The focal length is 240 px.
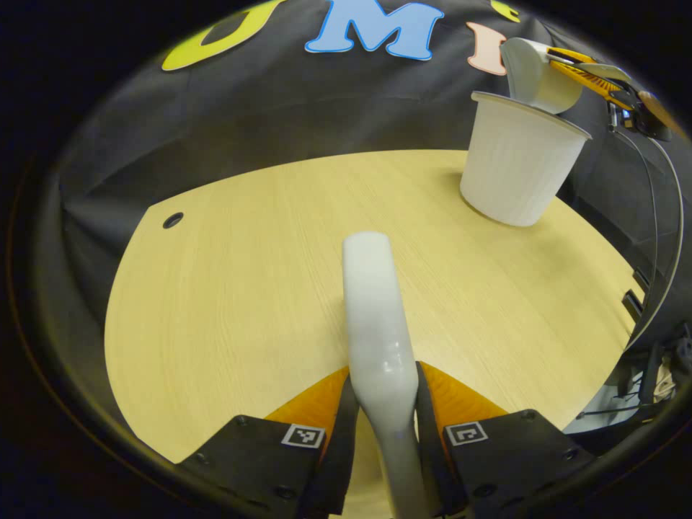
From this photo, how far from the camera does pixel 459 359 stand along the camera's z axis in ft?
0.734

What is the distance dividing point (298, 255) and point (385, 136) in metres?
0.489

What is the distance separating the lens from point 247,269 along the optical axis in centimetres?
33.4

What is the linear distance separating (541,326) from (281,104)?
729 millimetres

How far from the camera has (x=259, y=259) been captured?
34.8 centimetres

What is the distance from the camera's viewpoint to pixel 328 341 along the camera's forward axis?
0.253 meters

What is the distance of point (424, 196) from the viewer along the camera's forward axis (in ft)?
1.545

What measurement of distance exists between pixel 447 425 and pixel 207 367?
0.277 metres

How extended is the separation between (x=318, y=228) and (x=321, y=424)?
353 mm

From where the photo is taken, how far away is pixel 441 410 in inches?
3.16

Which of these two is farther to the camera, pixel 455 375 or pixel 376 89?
pixel 376 89

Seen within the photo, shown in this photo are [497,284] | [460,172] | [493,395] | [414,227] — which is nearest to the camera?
[493,395]

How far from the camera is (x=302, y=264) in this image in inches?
13.36

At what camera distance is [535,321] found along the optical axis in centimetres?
24.2

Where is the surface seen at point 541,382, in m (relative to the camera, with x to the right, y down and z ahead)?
(0.244, 0.185, 0.174)

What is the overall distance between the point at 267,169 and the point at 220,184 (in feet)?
0.465

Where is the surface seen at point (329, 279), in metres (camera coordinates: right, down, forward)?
(-0.023, 0.031, 0.319)

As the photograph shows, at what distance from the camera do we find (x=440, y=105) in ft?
1.633

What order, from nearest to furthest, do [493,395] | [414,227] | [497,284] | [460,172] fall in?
[493,395]
[497,284]
[414,227]
[460,172]

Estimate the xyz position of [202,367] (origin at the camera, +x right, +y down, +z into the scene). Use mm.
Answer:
(-188, 149, 220)

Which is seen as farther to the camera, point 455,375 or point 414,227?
point 414,227

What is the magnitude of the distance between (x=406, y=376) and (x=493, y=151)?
16.14 inches

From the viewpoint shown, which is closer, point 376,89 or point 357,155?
point 376,89
